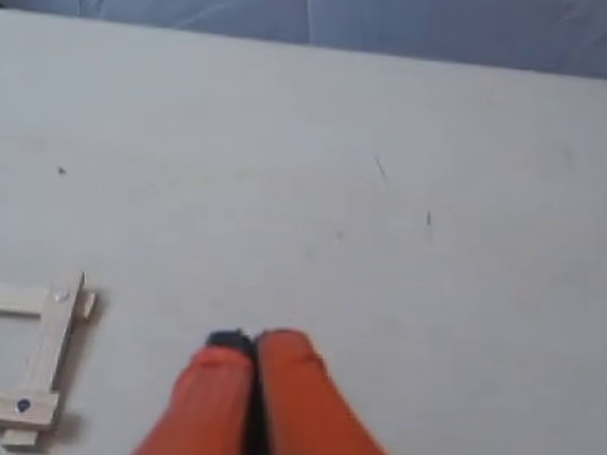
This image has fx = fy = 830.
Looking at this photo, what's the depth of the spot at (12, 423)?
about 44.5 centimeters

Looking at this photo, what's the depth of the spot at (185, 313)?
about 50.3 centimeters

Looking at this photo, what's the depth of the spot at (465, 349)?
about 48.1 centimeters

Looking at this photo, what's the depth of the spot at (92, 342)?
about 49.0 centimeters

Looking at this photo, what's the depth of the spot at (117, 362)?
about 48.0 centimeters

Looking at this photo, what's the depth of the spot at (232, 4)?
about 85.1 centimeters

